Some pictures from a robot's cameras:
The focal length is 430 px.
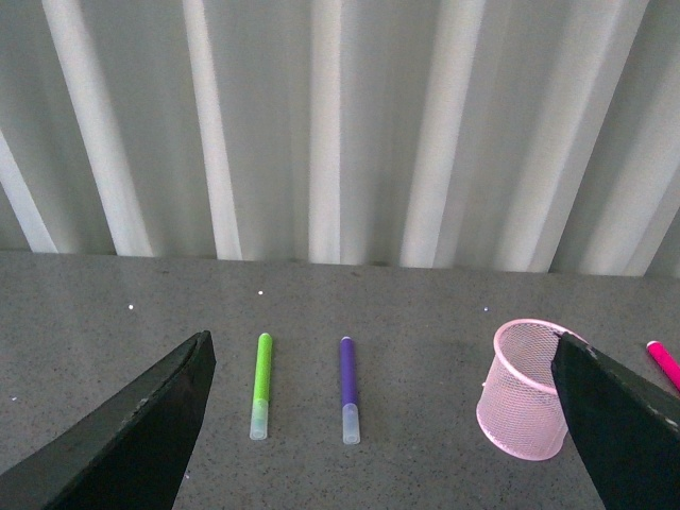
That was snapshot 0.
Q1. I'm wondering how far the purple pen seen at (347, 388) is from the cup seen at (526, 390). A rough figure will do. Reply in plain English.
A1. The cup seen at (526, 390) and the purple pen seen at (347, 388) are 0.17 m apart.

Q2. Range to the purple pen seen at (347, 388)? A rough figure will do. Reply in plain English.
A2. Measured from the camera, the purple pen seen at (347, 388) is 0.44 m away.

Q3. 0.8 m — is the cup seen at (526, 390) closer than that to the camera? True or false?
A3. true

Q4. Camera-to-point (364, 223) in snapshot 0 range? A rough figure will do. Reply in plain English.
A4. Point (364, 223) in snapshot 0 appears at a camera distance of 0.64 m.

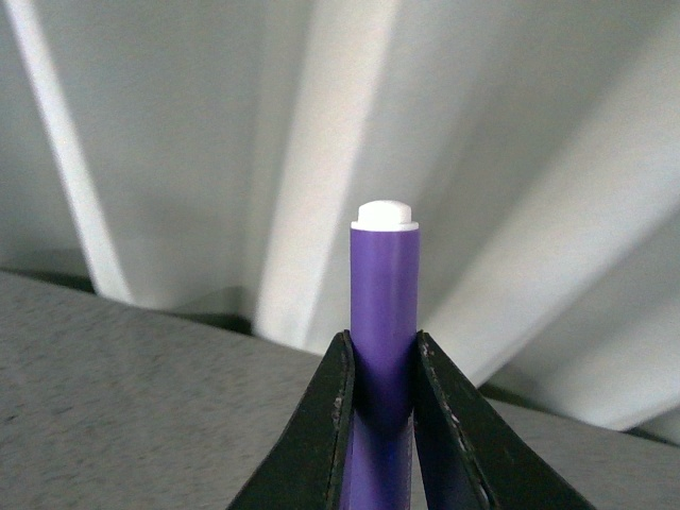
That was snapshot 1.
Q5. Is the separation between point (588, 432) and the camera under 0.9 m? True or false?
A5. true

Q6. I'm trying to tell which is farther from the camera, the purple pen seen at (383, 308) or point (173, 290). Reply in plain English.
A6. Of the purple pen seen at (383, 308) and point (173, 290), the more distant from the viewpoint is point (173, 290).

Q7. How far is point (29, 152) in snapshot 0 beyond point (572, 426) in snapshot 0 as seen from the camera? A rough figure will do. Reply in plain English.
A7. From the viewpoint, point (29, 152) in snapshot 0 is farther than point (572, 426) in snapshot 0 by approximately 0.48 m.

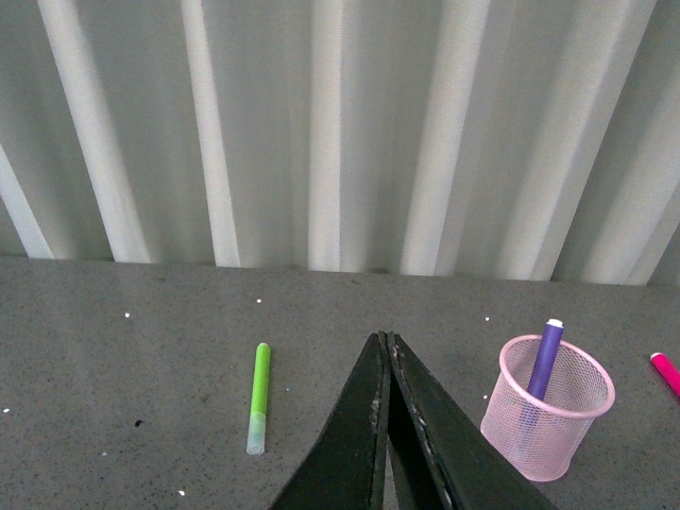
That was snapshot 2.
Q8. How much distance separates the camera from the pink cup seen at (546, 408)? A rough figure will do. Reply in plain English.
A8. The range from the camera to the pink cup seen at (546, 408) is 0.32 m.

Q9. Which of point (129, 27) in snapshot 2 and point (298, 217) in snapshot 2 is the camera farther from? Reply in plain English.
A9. Of point (129, 27) in snapshot 2 and point (298, 217) in snapshot 2, the one farther from the camera is point (298, 217) in snapshot 2.

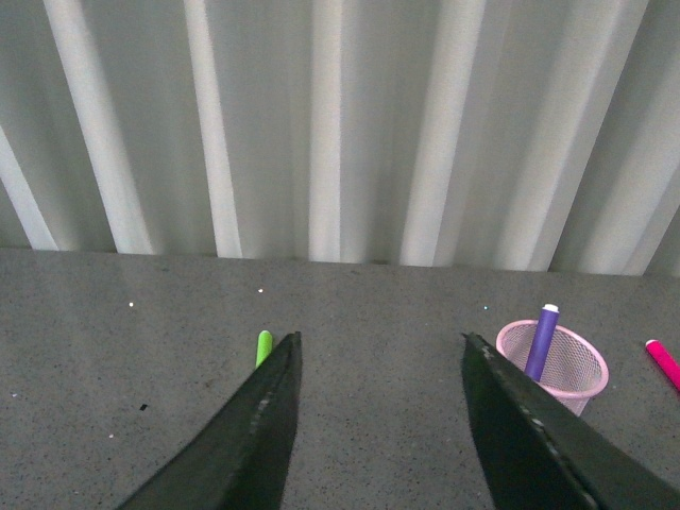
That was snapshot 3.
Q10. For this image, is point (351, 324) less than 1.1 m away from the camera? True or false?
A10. true

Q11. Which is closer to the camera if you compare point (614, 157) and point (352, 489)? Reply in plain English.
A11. Point (614, 157) and point (352, 489) differ in depth, and the closer of them is point (352, 489).

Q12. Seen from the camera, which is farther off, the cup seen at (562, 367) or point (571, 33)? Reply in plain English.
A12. As for the cup seen at (562, 367) and point (571, 33), the farther away is point (571, 33).

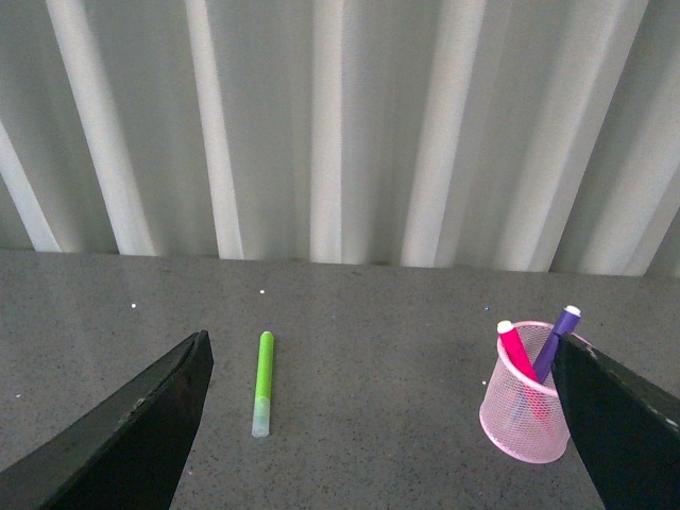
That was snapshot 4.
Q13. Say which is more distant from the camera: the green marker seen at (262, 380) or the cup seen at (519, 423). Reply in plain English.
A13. Of the green marker seen at (262, 380) and the cup seen at (519, 423), the camera is farther from the green marker.

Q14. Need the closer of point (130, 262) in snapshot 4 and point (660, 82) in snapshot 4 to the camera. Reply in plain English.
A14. When point (130, 262) in snapshot 4 and point (660, 82) in snapshot 4 are compared by distance to the camera, the closer is point (660, 82) in snapshot 4.

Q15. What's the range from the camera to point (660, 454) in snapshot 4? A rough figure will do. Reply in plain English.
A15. Point (660, 454) in snapshot 4 appears at a camera distance of 0.07 m.

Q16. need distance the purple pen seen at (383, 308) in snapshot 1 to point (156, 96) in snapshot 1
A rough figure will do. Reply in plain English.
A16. The distance from the purple pen seen at (383, 308) in snapshot 1 to point (156, 96) in snapshot 1 is 0.21 m.

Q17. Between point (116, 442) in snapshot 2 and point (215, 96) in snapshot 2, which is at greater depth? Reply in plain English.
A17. Comparing point (116, 442) in snapshot 2 with point (215, 96) in snapshot 2, the object at greater depth is point (215, 96) in snapshot 2.

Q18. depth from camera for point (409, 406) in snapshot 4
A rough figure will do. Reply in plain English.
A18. Along the camera's viewing axis, point (409, 406) in snapshot 4 is 0.44 m out.

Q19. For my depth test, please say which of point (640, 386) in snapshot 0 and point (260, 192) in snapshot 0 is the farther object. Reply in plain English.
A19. As for point (640, 386) in snapshot 0 and point (260, 192) in snapshot 0, the farther away is point (260, 192) in snapshot 0.

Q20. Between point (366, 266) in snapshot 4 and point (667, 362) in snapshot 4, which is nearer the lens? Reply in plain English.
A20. Of point (667, 362) in snapshot 4 and point (366, 266) in snapshot 4, the shallower in depth is point (667, 362) in snapshot 4.

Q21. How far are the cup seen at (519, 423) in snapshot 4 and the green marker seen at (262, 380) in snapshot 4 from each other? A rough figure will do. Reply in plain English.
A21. The distance from the cup seen at (519, 423) in snapshot 4 to the green marker seen at (262, 380) in snapshot 4 is 0.25 m.

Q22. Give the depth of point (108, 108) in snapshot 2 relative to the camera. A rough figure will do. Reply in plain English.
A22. The camera is separated from point (108, 108) in snapshot 2 by 0.52 m.

